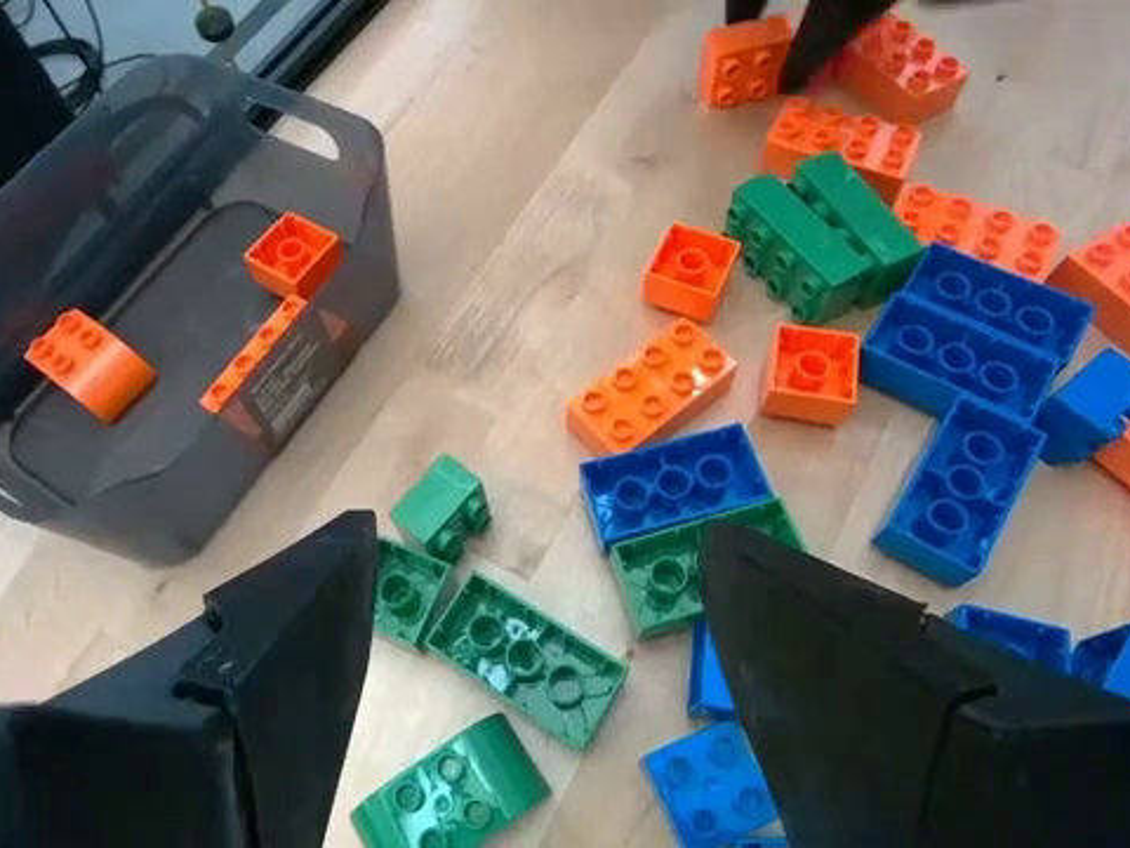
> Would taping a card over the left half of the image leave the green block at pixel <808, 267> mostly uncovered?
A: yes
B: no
A
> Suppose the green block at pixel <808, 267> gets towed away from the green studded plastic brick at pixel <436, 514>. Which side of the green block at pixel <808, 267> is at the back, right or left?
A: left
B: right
A
